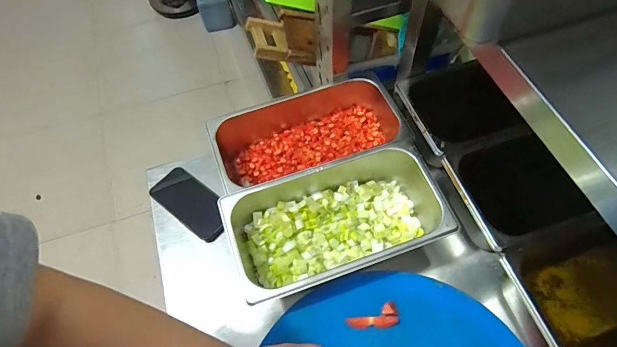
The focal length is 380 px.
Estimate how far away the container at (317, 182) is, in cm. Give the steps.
Opposite edges: (234, 258), (442, 194)
Real size ~ 34.5 cm
Size in pixels = sqrt((442 - 234)**2 + (258 - 194)**2) = 218 px
Distance = focal length * real size / size in pixels = 380 * 34.5 / 218 = 60.1 cm
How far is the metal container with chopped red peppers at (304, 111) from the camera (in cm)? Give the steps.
Opposite edges: (215, 157), (395, 106)
Real size ~ 33.5 cm
Size in pixels = sqrt((395 - 215)**2 + (157 - 106)**2) = 187 px
Distance = focal length * real size / size in pixels = 380 * 33.5 / 187 = 68.1 cm
